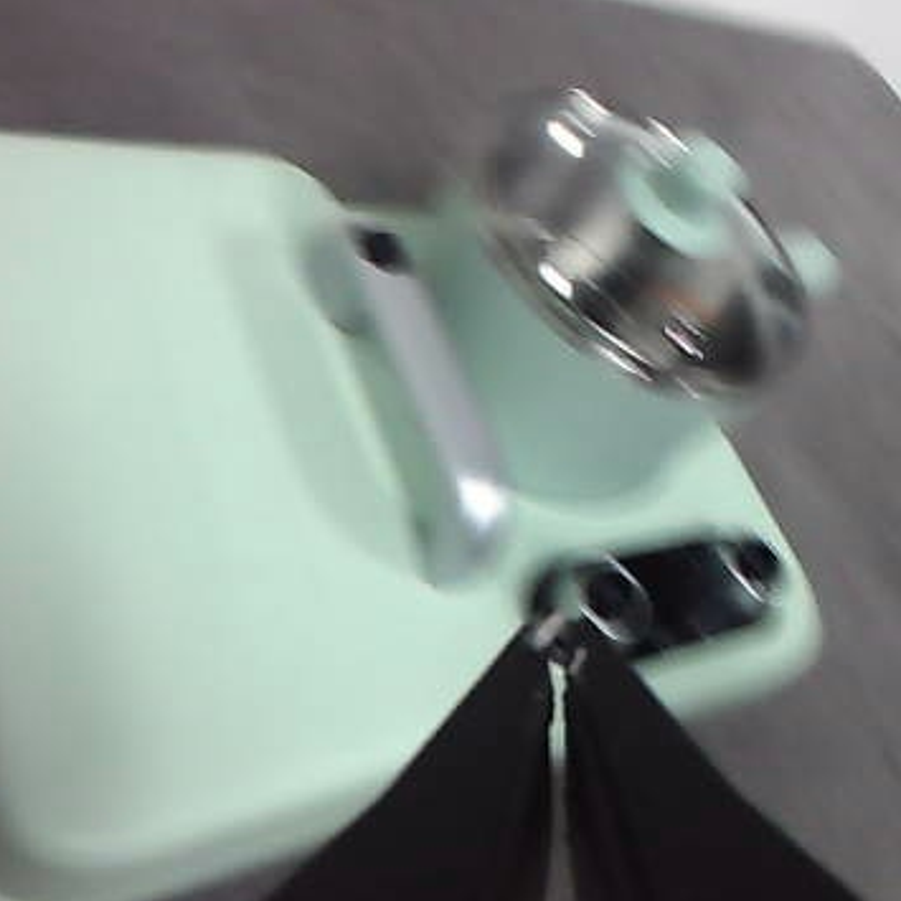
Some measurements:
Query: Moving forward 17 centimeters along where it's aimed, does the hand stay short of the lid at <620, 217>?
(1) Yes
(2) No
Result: (1) Yes
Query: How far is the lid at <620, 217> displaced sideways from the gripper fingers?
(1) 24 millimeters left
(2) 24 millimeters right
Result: (2) 24 millimeters right
